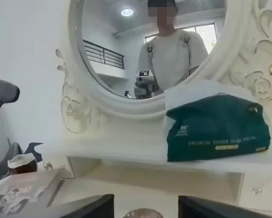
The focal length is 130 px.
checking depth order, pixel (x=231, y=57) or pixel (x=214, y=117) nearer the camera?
That would be pixel (x=214, y=117).

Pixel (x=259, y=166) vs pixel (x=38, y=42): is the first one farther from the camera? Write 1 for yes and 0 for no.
0

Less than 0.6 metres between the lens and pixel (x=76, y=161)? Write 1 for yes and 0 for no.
1

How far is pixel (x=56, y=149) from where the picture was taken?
Roughly 0.327 metres from the viewpoint.

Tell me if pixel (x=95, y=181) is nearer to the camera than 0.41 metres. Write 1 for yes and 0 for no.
1

